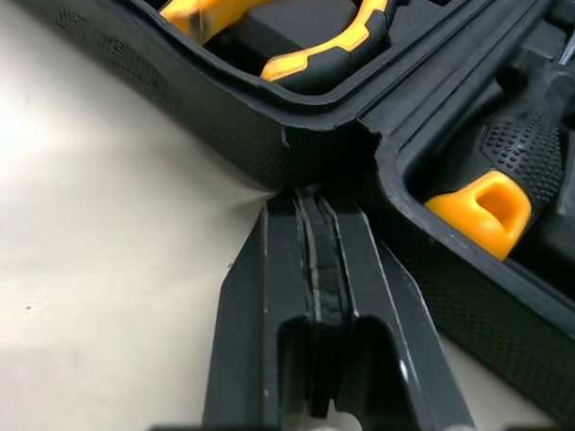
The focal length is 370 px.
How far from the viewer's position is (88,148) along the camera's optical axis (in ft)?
0.355

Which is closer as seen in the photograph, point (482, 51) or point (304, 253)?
point (304, 253)

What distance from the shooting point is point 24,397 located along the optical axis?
2.83 inches

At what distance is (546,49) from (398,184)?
0.343 ft

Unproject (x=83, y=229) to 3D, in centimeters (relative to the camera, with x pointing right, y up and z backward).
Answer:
(-5.3, -0.4, -9.5)

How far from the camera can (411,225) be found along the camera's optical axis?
0.067 meters

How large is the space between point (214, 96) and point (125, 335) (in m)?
0.058

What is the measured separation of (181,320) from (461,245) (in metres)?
0.062

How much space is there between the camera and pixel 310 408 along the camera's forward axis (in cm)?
6.2

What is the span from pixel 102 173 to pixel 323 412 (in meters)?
0.085

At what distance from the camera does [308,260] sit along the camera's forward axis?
0.062 meters

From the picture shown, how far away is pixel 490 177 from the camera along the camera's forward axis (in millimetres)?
81

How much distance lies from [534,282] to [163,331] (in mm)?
76

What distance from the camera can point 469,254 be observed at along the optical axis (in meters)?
0.065

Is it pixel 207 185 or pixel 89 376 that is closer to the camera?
pixel 89 376

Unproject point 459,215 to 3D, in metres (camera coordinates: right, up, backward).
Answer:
(0.036, 0.000, -0.076)

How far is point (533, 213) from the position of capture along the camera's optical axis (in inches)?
3.24

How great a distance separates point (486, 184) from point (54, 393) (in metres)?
0.100

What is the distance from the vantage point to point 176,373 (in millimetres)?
79

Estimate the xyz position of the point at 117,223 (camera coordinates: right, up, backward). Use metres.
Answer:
(-0.045, -0.002, -0.097)
